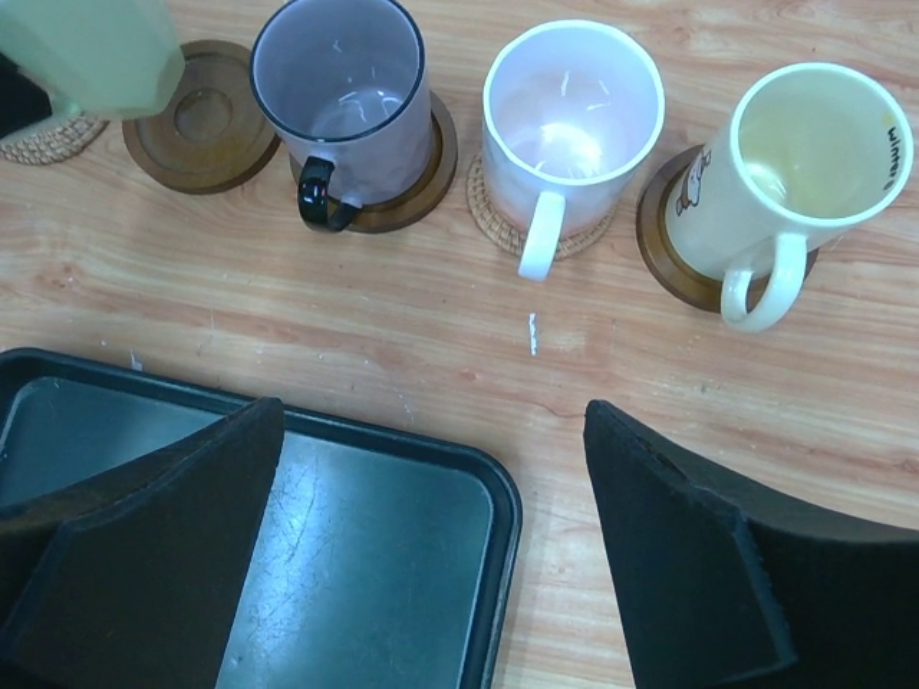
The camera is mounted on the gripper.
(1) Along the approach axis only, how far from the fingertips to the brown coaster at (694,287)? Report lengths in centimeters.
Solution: 16.1 centimetres.
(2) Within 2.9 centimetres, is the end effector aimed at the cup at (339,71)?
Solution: No.
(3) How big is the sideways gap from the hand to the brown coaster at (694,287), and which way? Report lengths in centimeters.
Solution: 15.1 centimetres right.
